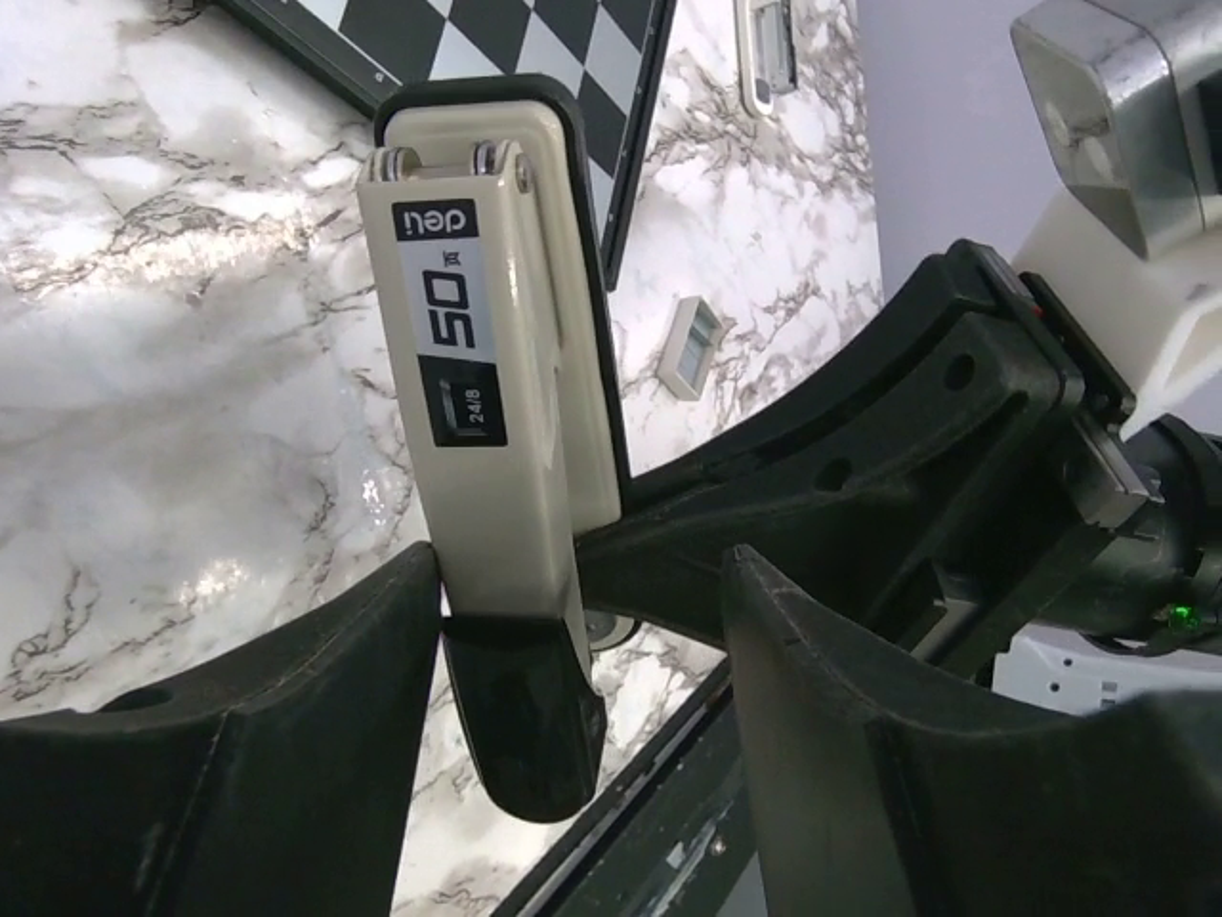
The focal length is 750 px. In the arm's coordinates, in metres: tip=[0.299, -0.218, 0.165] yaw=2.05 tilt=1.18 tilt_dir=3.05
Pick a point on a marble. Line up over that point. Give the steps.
Marble: pixel (205, 467)
Going straight down, the gripper lands at: (559, 559)
Error right in the picture ≈ -0.008 m
Error up in the picture ≈ 0.021 m
Picture right, in the arm's axes = (cos(yaw), sin(yaw)) = (cos(2.05), sin(2.05)) = (-0.461, 0.887)
Picture up, in the arm's axes = (-sin(yaw), cos(yaw)) = (-0.887, -0.461)
Move = error right × picture right + error up × picture up = -0.008 × (-0.461, 0.887) + 0.021 × (-0.887, -0.461) = (-0.015, -0.017) m
Target = tip + move = (0.299, -0.218) + (-0.015, -0.017) = (0.284, -0.235) m
Distance to move = √((-0.015)² + (-0.017)²) = 0.023 m
Lined up to begin with (within 0.02 m)? 0.023 ≥ 0.02, so no
